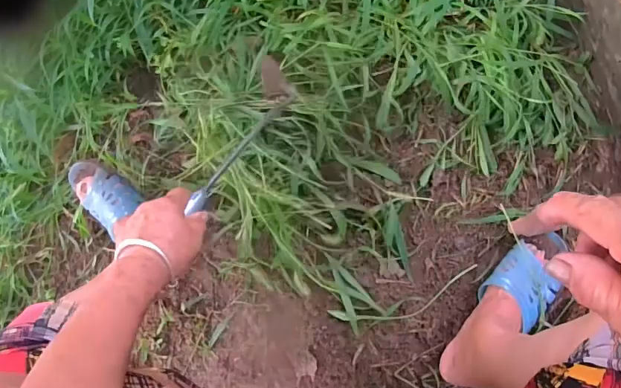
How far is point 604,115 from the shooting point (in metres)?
0.607

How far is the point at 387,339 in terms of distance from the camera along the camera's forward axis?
0.633 meters

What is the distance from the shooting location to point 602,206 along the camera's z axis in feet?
0.621

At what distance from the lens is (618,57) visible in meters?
0.541

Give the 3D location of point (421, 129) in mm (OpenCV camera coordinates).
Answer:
(170, -103, 692)

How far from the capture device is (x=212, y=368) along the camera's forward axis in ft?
2.224

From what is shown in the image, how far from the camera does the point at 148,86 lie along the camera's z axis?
0.832m

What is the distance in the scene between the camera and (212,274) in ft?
2.329

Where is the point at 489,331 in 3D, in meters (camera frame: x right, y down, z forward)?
(0.216, 0.155, 0.501)

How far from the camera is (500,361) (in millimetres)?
460

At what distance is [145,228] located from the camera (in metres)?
0.425

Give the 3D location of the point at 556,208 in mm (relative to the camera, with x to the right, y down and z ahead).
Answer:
(130, 2, 218)
